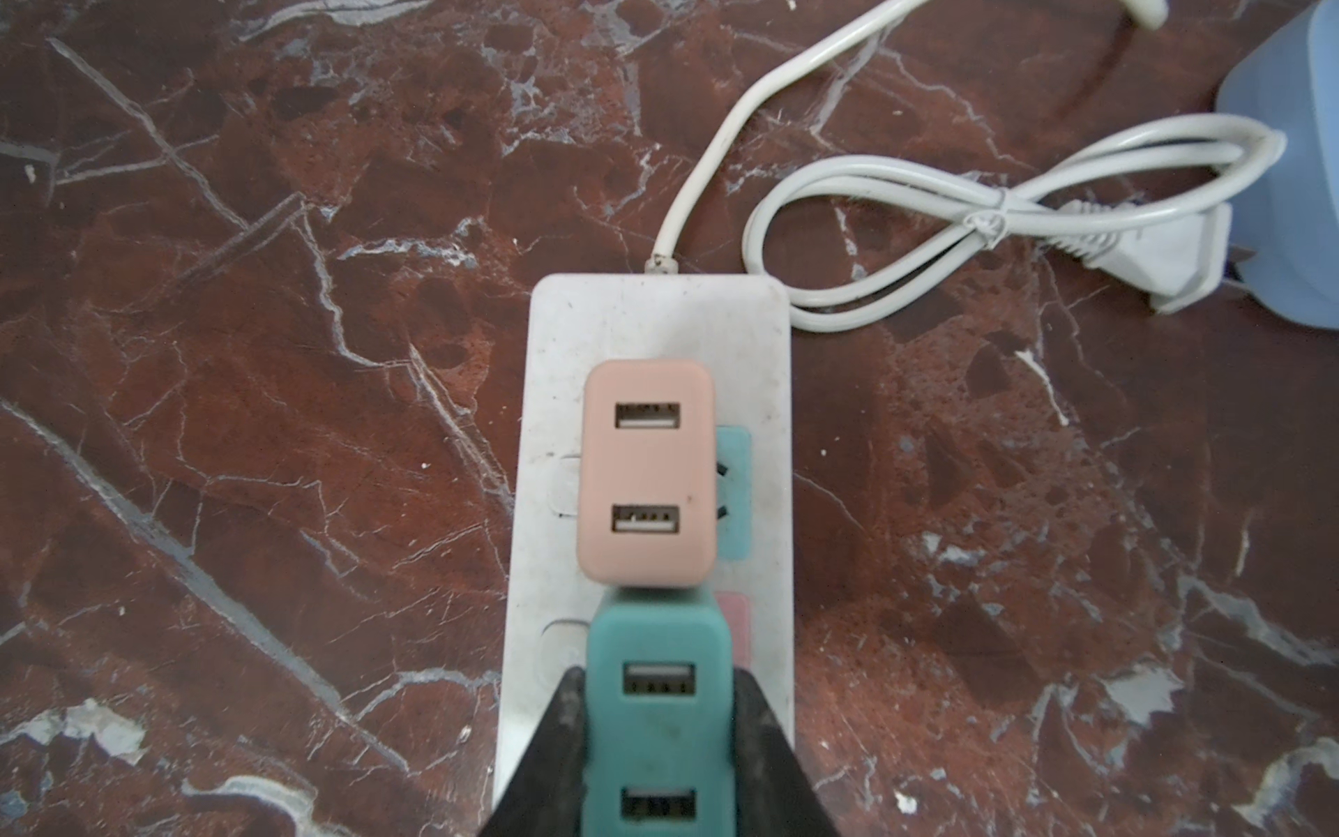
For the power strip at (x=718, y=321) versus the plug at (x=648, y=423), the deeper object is the power strip.
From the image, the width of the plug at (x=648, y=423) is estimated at 25 millimetres.
